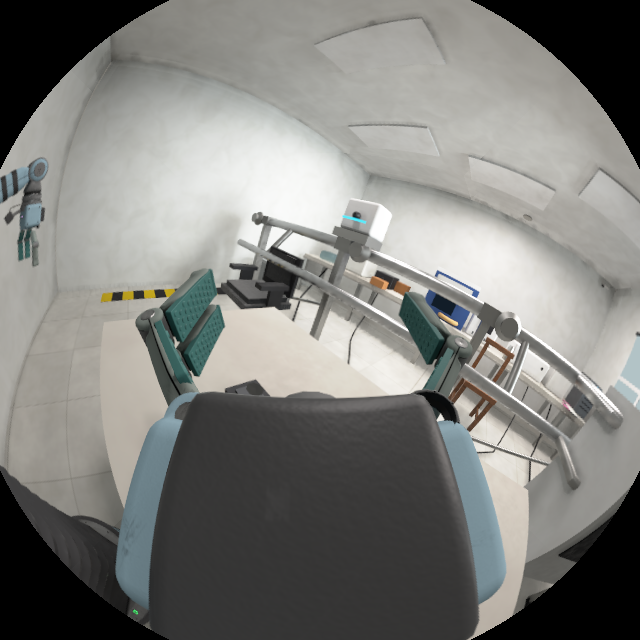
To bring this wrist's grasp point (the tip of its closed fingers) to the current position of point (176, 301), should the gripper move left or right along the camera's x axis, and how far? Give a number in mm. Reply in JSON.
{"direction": "left", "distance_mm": 62}

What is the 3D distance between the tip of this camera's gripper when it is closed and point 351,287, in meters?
5.230

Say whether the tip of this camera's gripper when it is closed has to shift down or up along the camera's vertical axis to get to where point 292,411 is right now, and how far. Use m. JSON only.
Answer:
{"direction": "down", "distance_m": 0.022}

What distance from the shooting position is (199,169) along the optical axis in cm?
209.6

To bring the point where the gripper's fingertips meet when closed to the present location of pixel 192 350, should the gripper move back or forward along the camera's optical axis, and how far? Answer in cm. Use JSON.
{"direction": "back", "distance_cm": 3.5}

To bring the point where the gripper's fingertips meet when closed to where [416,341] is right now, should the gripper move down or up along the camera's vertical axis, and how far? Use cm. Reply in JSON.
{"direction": "down", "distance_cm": 2.5}

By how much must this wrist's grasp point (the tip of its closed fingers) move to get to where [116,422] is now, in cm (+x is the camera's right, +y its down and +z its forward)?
(-47.2, 25.3, 16.1)

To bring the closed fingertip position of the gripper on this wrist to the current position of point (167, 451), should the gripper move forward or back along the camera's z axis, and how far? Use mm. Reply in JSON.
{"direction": "back", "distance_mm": 102}

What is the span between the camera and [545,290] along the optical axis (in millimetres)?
2341

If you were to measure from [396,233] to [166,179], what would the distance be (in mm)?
4475

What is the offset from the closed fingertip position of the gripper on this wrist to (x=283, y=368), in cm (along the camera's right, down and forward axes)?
(-12.4, 18.6, 60.9)

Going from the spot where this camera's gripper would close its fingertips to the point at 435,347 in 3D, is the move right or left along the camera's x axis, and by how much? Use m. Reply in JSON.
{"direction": "right", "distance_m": 0.063}

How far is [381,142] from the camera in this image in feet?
8.303

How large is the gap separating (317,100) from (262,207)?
199.3 centimetres

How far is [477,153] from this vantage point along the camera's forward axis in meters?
1.625

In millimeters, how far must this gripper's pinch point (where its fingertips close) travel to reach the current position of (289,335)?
853

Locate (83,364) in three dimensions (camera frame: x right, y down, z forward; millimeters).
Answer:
(-1897, 357, 911)

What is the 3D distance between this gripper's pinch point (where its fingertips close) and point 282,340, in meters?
0.800

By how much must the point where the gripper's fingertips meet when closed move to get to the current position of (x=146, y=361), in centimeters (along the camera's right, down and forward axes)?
(-53.4, 14.2, 36.8)

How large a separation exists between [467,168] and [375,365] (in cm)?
333.3
